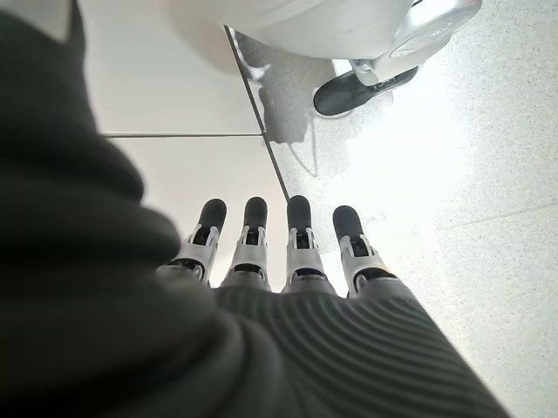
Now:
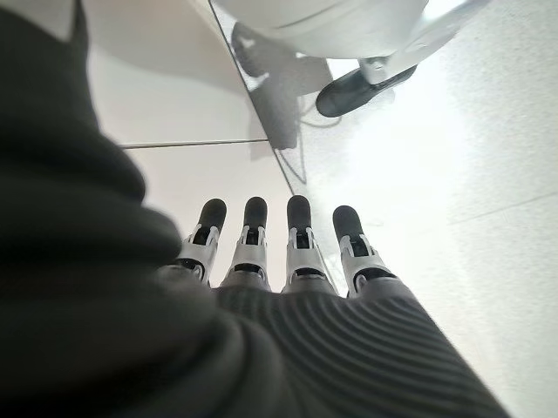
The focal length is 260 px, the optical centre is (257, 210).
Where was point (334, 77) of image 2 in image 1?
[337, 74]
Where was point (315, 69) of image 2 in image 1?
[315, 65]
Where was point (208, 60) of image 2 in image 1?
[206, 49]
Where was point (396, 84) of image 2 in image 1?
[394, 87]
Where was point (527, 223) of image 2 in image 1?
[512, 234]
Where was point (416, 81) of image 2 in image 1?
[415, 85]
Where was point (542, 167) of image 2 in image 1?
[533, 180]
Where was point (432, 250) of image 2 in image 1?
[417, 253]
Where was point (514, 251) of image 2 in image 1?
[497, 261]
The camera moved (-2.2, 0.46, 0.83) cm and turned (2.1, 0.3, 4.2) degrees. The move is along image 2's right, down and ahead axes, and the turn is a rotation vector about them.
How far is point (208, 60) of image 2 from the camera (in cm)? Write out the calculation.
In image 1: (206, 49)
Lens distortion: small
With the camera's turn undone = (206, 49) rotated by (-2.1, -0.3, -4.2) degrees = (195, 66)
Parallax in x = 195 - 208 = -13 px
Pixels from centre = 195 - 257 = -62 px
Depth = (focal length * move right - pixels from centre * move ahead) / parallax = (260 * (-2.2) - (-62) * 0.83) / (-13) = (-572 - (-51.46)) / (-13) = -520.54 / (-13) = 40.0 cm
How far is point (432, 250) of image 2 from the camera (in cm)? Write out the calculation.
In image 1: (417, 253)
Lens distortion: small
With the camera's turn undone = (417, 253) rotated by (-2.1, -0.3, -4.2) degrees = (419, 251)
Parallax in x = 419 - 432 = -13 px
Pixels from centre = 419 - 257 = 162 px
Depth = (focal length * move right - pixels from centre * move ahead) / parallax = (260 * (-2.2) - 162 * 0.83) / (-13) = (-572 - 134.46) / (-13) = -706.46 / (-13) = 54.3 cm
